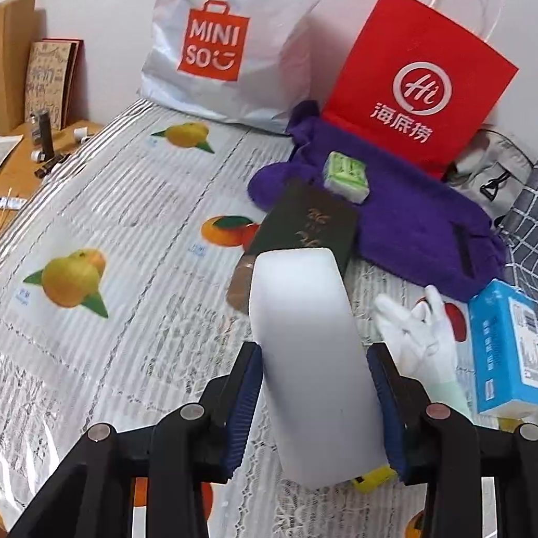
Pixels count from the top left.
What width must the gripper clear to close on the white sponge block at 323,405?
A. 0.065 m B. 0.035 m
B
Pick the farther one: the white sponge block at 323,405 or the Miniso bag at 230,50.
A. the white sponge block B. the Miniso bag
B
